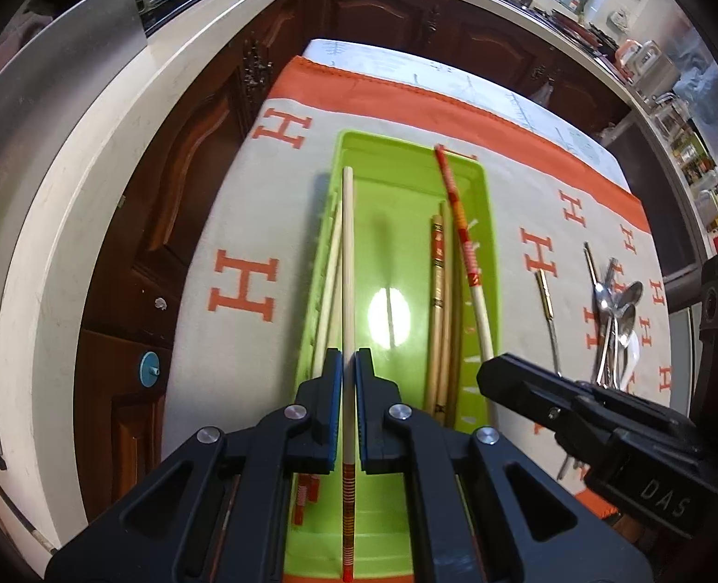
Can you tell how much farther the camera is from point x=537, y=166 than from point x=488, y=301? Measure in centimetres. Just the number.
10.9
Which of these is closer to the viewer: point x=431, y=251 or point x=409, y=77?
point x=431, y=251
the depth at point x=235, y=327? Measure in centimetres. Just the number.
17.9
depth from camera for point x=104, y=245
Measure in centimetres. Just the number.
14.0
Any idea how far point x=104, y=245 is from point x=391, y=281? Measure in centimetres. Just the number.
21.3
